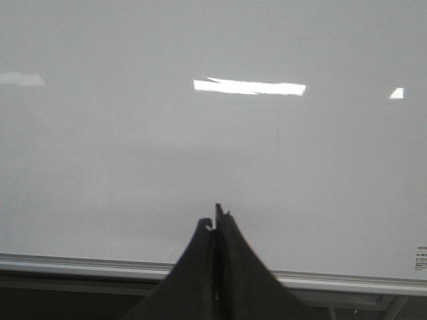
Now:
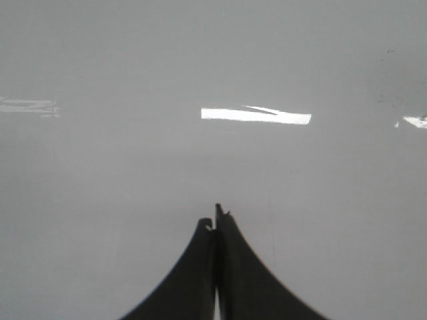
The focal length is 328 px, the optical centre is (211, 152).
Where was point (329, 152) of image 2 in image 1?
[346, 13]
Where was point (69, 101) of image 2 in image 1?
out of view
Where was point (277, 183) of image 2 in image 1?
[283, 53]
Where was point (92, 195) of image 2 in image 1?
[62, 70]
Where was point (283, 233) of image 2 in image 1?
[288, 114]
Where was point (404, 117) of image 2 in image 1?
out of view
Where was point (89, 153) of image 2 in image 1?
[56, 19]
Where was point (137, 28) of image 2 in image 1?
out of view
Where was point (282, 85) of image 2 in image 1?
out of view
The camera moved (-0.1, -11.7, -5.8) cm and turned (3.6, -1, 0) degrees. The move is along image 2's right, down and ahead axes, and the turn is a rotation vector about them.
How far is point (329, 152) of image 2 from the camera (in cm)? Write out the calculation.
In image 1: (346, 13)
Lens distortion: small
With the camera's turn undone = (346, 13) rotated by (-3.6, 1, 0) degrees = (349, 36)
Parallax in y = 36 - 152 = -116 px
Pixels from centre = 36 - 152 = -116 px
Depth = (focal length * move down - pixels from centre * move ahead) / parallax = (328 * (-11.7) - (-116) * (-5.8)) / (-116) = (-3837.6 - 672.8) / (-116) = -4510.4 / (-116) = 38.9 cm
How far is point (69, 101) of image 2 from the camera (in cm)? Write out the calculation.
In image 1: out of view, so can't triangulate
Estimated depth: about 41.5 cm
